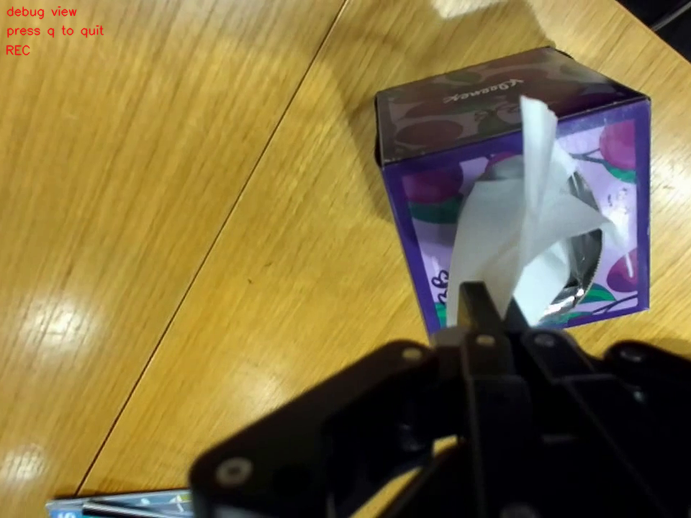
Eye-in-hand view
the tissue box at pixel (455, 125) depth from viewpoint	24.0 cm
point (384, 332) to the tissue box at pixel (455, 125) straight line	23.1 cm
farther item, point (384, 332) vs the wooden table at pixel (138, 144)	Point (384, 332)
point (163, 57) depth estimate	32.7 cm
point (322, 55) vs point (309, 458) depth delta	23.5 cm
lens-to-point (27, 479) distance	52.8 cm
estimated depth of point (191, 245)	39.4 cm
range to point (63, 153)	35.9 cm
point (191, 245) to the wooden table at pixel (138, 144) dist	7.9 cm
